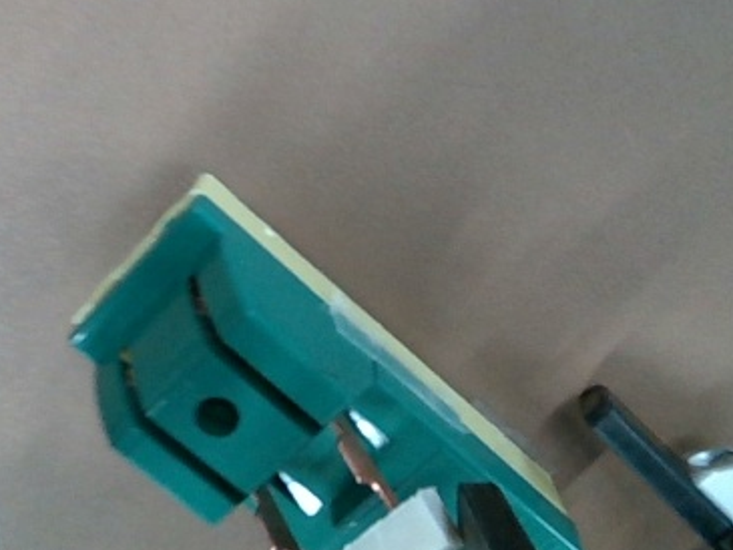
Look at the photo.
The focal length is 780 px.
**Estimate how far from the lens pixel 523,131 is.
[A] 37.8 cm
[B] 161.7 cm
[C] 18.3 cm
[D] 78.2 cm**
C

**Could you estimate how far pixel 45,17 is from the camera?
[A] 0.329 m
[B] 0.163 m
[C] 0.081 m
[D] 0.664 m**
B

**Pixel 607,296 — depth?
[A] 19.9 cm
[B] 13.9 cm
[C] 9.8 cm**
A

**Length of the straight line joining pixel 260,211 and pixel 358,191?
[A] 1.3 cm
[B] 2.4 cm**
B

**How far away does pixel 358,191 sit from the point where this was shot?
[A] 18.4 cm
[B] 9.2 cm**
A

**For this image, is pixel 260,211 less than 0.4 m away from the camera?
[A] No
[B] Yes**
B

